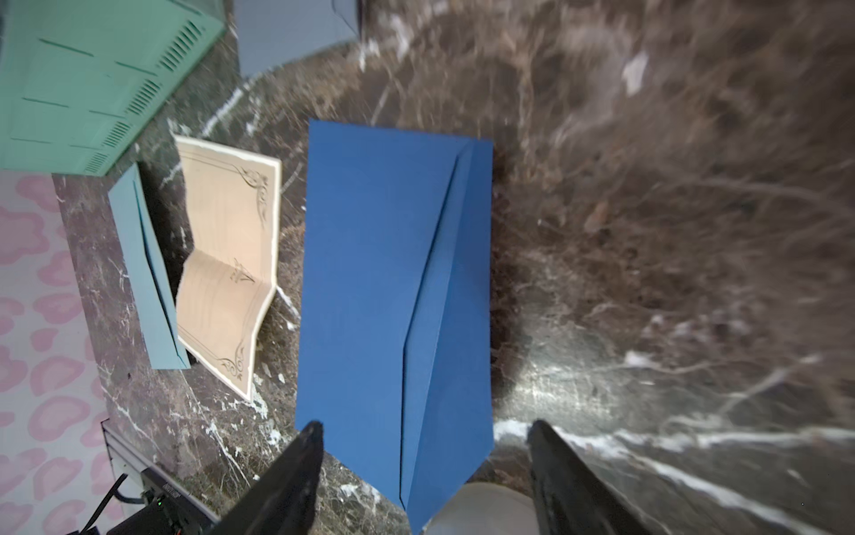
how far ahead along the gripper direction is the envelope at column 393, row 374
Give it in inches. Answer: About 2.6 inches
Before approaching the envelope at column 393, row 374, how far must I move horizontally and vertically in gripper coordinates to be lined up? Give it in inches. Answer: Left: 0.7 inches; down: 1.6 inches
